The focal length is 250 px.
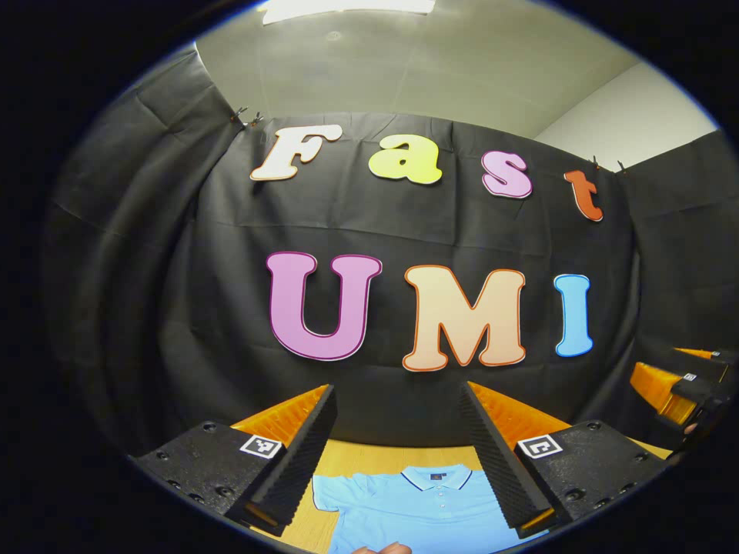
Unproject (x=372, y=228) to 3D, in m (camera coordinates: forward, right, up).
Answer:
(0.636, 0.005, 0.144)

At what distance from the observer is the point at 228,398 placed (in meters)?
0.579

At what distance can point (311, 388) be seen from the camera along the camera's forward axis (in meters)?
0.576

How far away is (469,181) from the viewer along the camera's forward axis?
26.42 inches

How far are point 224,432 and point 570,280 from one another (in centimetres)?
78.2

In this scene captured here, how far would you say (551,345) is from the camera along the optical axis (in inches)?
19.82

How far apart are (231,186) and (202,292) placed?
0.427 meters

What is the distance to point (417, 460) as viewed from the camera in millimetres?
470

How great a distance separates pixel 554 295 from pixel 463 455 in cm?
57.2

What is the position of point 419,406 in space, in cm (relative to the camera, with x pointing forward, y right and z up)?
(53.6, 11.6, -37.5)

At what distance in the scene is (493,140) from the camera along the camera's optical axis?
72.3cm

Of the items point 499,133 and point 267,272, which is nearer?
point 267,272

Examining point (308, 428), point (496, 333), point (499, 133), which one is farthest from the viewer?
point (499, 133)

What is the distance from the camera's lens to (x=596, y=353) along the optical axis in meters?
0.470

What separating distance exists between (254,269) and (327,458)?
0.622 m

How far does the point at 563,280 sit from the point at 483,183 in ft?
1.383

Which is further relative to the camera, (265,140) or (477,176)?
(265,140)

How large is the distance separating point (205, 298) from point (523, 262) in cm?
93.8

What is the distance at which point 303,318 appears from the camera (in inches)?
23.71

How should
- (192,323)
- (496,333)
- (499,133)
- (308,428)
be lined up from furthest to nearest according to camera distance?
(499,133) → (192,323) → (496,333) → (308,428)

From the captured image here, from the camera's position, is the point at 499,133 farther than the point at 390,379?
Yes

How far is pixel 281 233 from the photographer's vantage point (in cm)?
66.1

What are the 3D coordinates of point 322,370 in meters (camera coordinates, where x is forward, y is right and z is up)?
(0.576, -0.126, -0.267)
